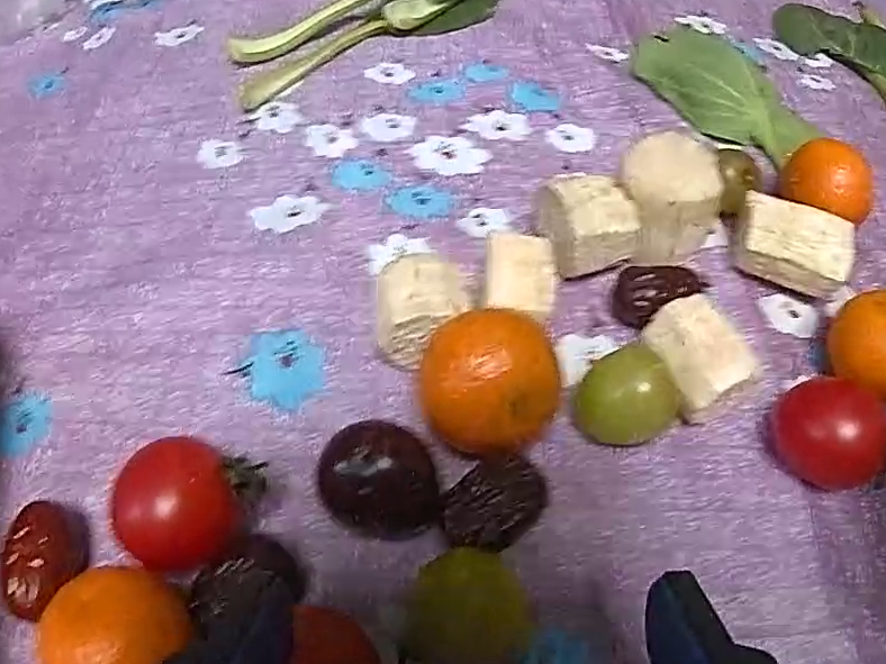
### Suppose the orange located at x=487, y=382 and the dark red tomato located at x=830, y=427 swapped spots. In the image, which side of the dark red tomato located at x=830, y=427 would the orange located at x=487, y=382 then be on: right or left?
right

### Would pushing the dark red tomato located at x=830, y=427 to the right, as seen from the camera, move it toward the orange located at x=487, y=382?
no

